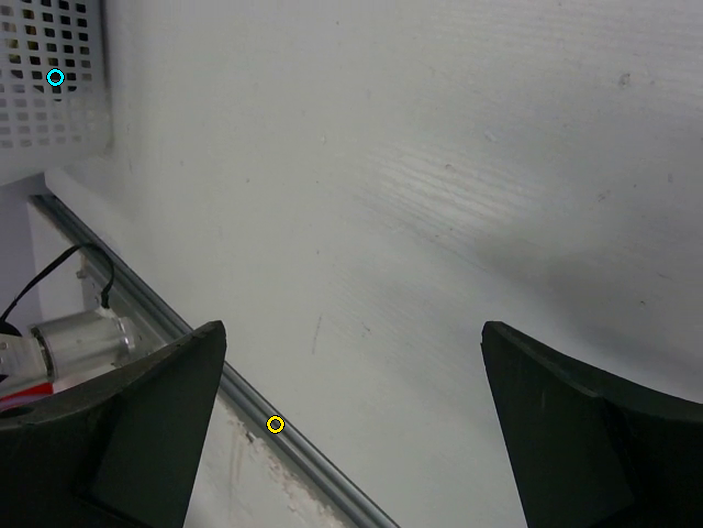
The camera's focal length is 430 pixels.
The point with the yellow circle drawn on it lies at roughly 0.33 meters from the camera.
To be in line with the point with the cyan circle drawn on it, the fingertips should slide 0.24 meters to the left.
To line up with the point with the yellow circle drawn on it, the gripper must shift left.
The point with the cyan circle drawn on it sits 0.35 meters from the camera.
